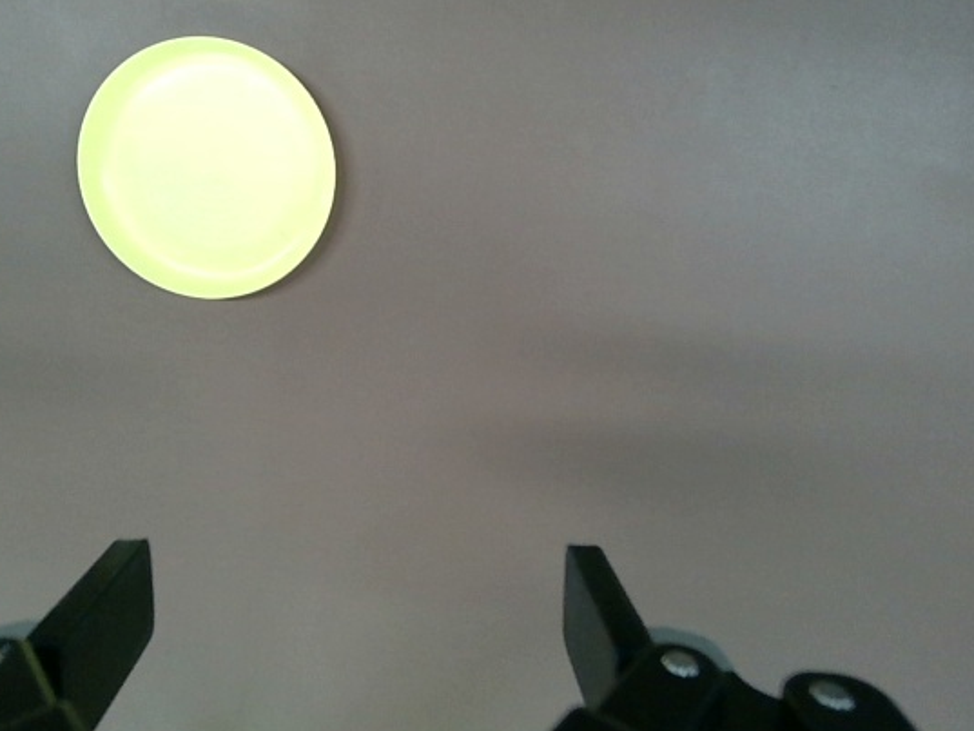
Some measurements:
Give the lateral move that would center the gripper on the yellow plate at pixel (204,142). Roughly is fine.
5 in to the left.
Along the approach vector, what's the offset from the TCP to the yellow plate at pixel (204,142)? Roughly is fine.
14 in more.
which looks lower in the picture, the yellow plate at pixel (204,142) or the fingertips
The fingertips are lower in the picture.
